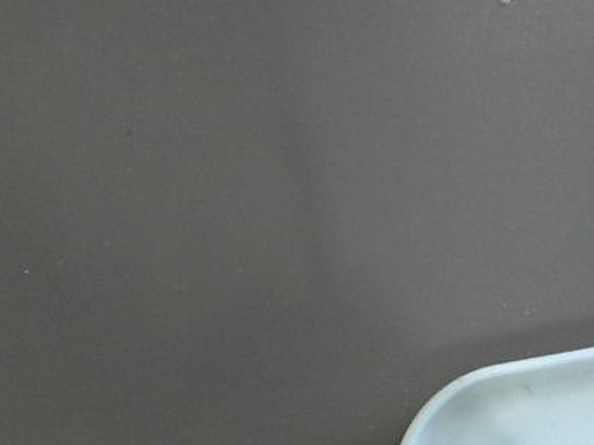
Operator: What's the z-distance of point (x=410, y=13) from the camera? Measure in inches. Digits only.
Robot: 8.8
Operator: what depth is point (x=445, y=130) at
Measure in inches. Digits only.
Robot: 8.7
Operator: I want to know how far point (x=228, y=65) is from point (x=82, y=291). Measure in inches. Digits only.
Robot: 3.0
Operator: Checking: how far is point (x=145, y=172) from my camera right now? Measure in inches. Digits only.
Robot: 8.7
